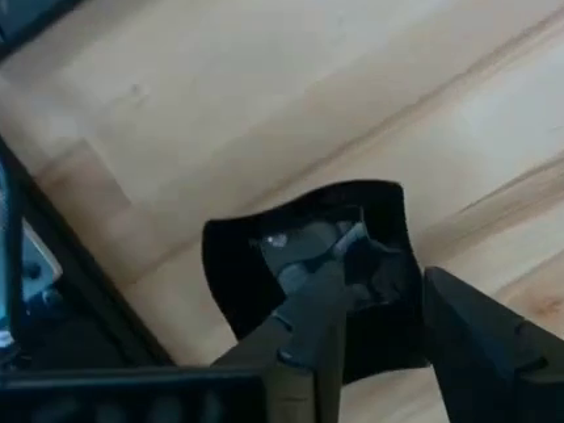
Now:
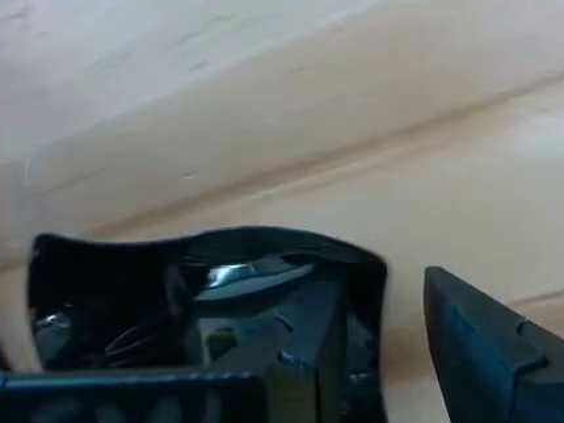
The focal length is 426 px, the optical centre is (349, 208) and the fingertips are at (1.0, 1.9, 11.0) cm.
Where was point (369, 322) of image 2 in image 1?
[397, 239]
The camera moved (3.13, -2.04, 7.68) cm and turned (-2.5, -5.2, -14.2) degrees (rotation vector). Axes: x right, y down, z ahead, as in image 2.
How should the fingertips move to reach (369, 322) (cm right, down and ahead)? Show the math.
In image 1: (397, 239)
Lens distortion: small
With the camera's turn undone = (397, 239) rotated by (2.5, 5.2, 14.2) degrees = (429, 237)
Shift in y = 237 - 322 = -85 px
Pixels from centre = 237 - 208 = 29 px
Depth = (focal length · move down - pixels from centre · move ahead) / shift = (426 · (-2.04) - 29 · 7.68) / (-85) = (-869.04 - 222.72) / (-85) = -1091.76 / (-85) = 12.8 cm
Right of the camera = (x - centre x) · depth / focal length = (369 - 349) · 12.8 / 426 = 0.6 cm
Down from the camera = (y - centre y) · depth / focal length = (322 - 208) · 12.8 / 426 = 3.4 cm
From the fingertips = (right, down, depth) - fingertips = (0.6, 3.4, 12.8) - (1.0, 1.9, 11.0) = (-0.4, 1.5, 1.8) cm
If I closed now, would that point be between the fingertips? no
